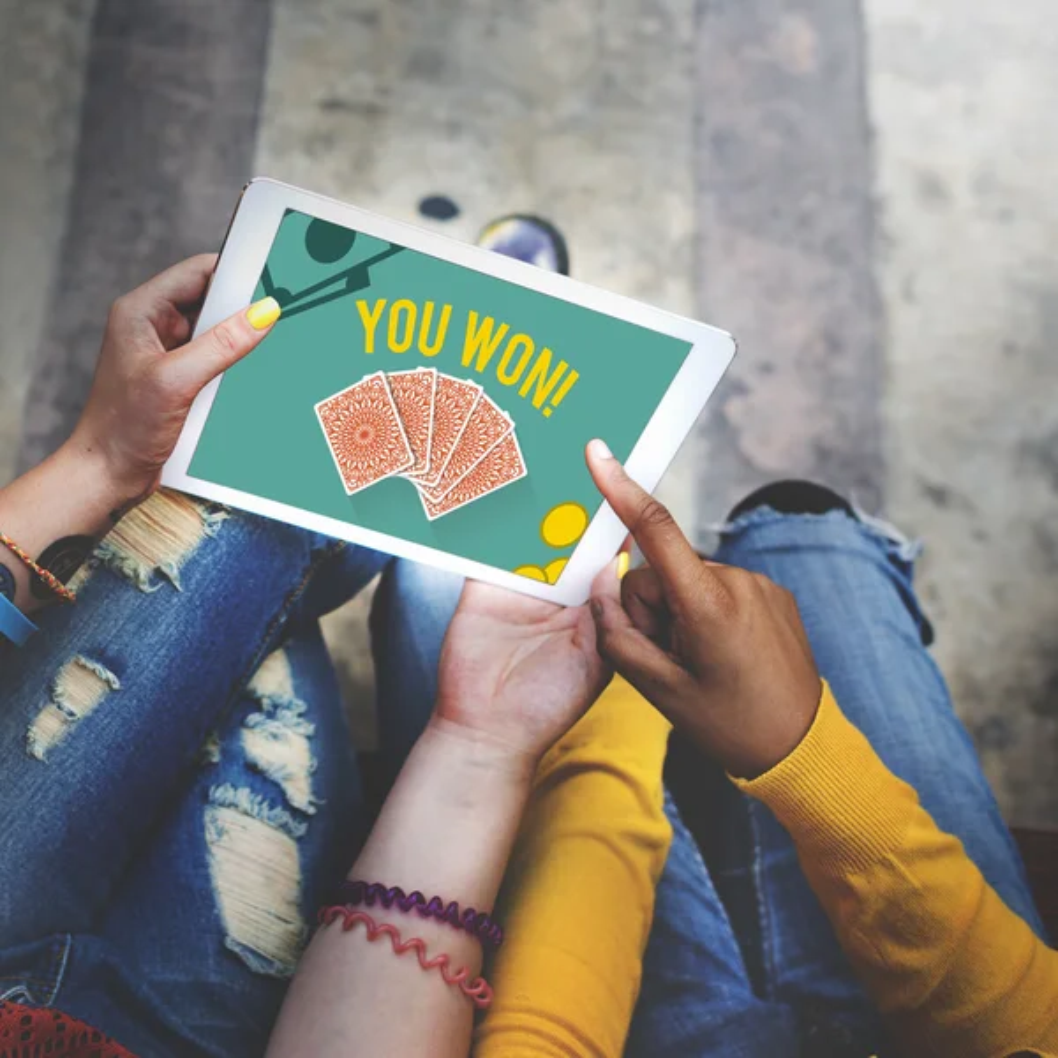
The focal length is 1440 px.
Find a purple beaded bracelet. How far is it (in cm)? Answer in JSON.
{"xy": [422, 907], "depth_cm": 60.8}
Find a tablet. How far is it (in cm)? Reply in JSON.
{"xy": [438, 397], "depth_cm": 66.6}
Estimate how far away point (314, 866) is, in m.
0.677
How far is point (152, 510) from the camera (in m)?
0.673
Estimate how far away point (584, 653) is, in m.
0.671
